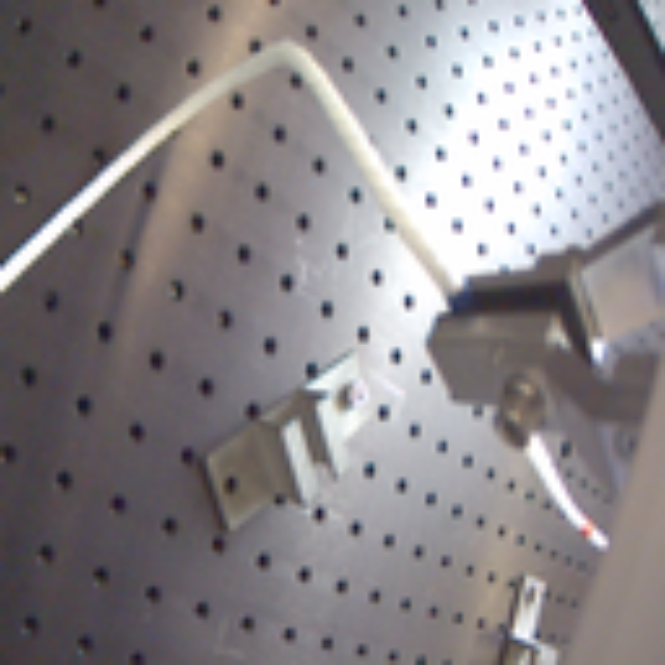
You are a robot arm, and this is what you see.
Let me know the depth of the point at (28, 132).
About 19.3cm.
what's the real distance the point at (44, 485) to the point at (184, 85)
About 14.5cm.
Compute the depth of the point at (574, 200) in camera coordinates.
About 41.1cm.
